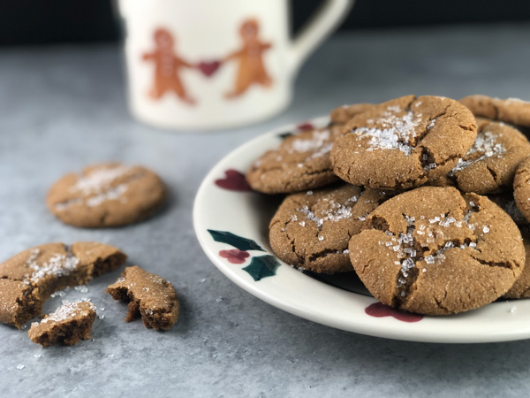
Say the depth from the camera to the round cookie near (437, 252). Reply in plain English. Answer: Roughly 15.6 inches.
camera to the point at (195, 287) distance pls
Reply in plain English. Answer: 18.3 inches from the camera.
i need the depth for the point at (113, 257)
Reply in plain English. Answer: That's 19.1 inches.
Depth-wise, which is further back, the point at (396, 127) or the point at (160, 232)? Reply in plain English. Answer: It would be the point at (160, 232).
